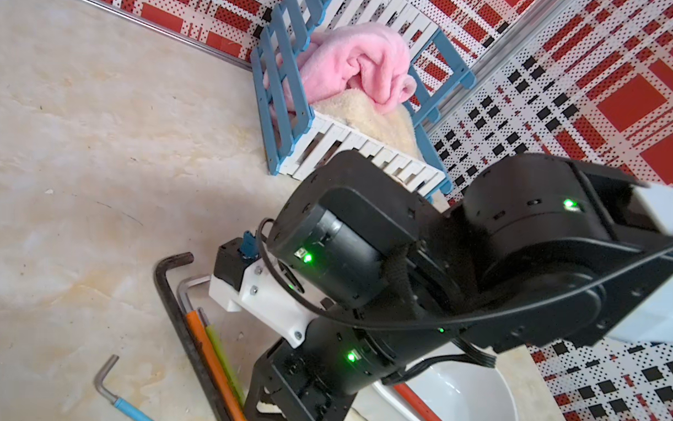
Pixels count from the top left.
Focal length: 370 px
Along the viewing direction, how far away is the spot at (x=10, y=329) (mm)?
Estimated at 227mm.

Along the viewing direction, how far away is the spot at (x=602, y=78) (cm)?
The spot at (x=602, y=78) sits about 83.0cm away.

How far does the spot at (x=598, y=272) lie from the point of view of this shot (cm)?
18.1cm from the camera.

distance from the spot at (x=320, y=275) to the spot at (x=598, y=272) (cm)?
Just about 12.0cm.

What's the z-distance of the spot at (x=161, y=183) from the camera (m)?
Around 0.400m.

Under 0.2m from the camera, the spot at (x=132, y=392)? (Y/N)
N

